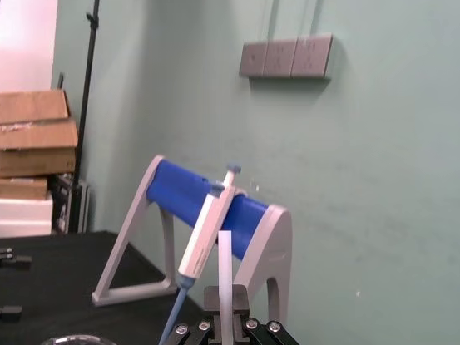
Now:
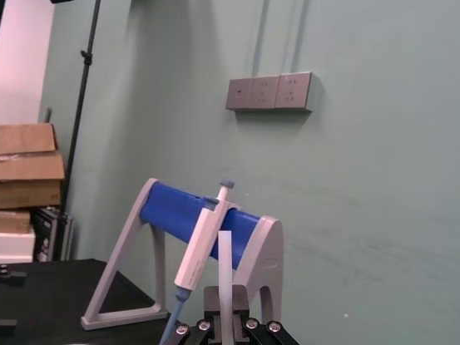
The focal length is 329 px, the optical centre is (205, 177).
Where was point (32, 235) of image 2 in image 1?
[50, 202]
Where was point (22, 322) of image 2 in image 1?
[35, 298]
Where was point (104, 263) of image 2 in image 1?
[115, 236]
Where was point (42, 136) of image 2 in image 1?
[54, 103]
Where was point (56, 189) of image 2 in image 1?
[71, 157]
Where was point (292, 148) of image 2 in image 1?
[308, 119]
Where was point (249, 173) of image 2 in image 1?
[263, 144]
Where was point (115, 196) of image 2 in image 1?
[128, 165]
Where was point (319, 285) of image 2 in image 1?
[331, 262]
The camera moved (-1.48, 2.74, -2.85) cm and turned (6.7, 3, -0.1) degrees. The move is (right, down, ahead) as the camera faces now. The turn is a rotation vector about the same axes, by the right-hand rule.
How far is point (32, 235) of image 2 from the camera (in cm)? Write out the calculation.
Same point in image 1: (50, 202)
Lens distortion: small
Corrected for the turn = (50, 202) rotated by (-6.7, -3, 0.1) degrees = (26, 242)
Parallax in y = 242 - 235 = 7 px, too small to triangulate
Depth by eye ≈ 164.9 cm
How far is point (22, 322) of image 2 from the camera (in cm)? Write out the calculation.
Same point in image 1: (35, 298)
Lens distortion: small
Corrected for the turn = (35, 298) rotated by (-6.7, -3, 0.1) degrees = (2, 348)
Parallax in y = 348 - 322 = 26 px
Pixels from centre = 348 - 177 = 171 px
Depth = (focal length * move down - pixels from centre * move ahead) / parallax = (329 * 2.74 - 171 * (-2.85)) / 26 = (901.46 - (-487.35)) / 26 = 1388.81 / 26 = 53.4 cm
